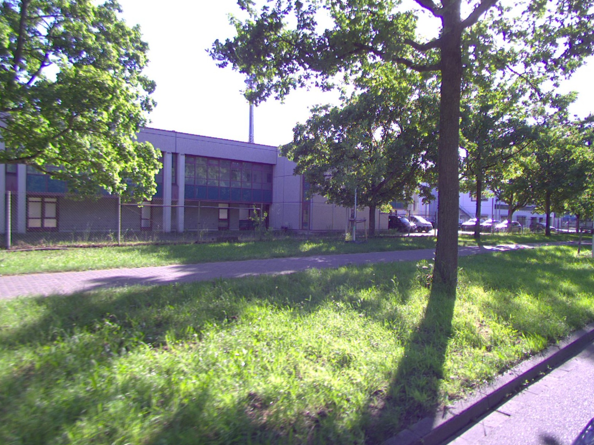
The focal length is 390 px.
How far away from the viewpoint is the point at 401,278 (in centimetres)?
795

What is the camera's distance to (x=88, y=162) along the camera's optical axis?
13040 mm

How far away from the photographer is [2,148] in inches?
457

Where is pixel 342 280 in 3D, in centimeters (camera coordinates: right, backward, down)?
(89, -767, 109)

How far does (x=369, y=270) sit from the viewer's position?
914 centimetres

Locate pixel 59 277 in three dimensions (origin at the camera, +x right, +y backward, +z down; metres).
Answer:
(-4.45, -7.30, 0.99)

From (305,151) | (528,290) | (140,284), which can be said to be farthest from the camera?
(305,151)

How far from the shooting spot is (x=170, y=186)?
3137 centimetres

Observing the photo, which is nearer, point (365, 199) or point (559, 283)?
point (559, 283)

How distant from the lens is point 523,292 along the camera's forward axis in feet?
23.3

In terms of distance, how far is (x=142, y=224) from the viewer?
1306 inches

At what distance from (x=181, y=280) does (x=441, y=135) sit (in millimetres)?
5682

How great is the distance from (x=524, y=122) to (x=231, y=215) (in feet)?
84.5

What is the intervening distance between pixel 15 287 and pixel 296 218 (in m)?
29.4

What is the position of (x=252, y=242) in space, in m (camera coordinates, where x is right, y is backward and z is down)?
(-1.82, -15.94, 0.76)

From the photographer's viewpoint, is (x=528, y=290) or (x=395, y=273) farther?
(x=395, y=273)

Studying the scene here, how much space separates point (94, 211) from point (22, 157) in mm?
20761

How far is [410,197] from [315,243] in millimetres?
14662

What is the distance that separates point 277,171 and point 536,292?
3176cm

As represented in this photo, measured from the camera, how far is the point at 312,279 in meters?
7.43

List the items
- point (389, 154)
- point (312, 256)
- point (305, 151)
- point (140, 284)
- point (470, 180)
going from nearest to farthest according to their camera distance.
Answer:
point (140, 284)
point (312, 256)
point (389, 154)
point (305, 151)
point (470, 180)

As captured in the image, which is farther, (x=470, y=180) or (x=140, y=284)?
(x=470, y=180)

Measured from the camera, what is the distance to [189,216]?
35.5 meters
